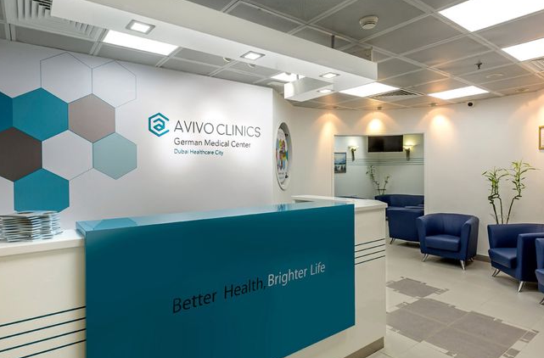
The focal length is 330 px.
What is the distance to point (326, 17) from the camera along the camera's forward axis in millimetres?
3136

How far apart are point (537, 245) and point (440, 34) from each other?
303 centimetres

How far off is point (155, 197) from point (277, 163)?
7.78ft

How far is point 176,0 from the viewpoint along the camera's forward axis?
2220mm

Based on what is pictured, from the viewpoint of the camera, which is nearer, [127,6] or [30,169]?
[127,6]

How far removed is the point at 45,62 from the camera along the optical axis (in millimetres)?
3703

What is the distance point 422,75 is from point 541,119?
269cm

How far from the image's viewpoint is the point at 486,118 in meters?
6.71

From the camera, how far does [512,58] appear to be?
14.0ft

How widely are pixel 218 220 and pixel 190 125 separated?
9.71ft

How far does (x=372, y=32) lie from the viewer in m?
3.47

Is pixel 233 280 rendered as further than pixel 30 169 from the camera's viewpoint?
No

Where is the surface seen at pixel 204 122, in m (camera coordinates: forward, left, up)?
(4.88, 0.98, 0.83)

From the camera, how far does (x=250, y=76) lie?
4945 mm

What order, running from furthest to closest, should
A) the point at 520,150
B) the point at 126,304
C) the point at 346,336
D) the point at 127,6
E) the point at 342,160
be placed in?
1. the point at 342,160
2. the point at 520,150
3. the point at 346,336
4. the point at 127,6
5. the point at 126,304

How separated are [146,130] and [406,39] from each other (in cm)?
330

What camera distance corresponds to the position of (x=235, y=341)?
214 cm

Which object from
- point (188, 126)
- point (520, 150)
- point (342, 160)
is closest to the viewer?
point (188, 126)

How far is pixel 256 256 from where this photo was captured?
229cm

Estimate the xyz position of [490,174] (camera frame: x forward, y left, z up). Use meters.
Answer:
(6.67, -4.27, 0.09)

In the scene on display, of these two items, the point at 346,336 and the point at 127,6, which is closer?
the point at 127,6

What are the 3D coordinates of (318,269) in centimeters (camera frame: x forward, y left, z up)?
(268, -37, -72)

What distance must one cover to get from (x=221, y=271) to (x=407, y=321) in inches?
109
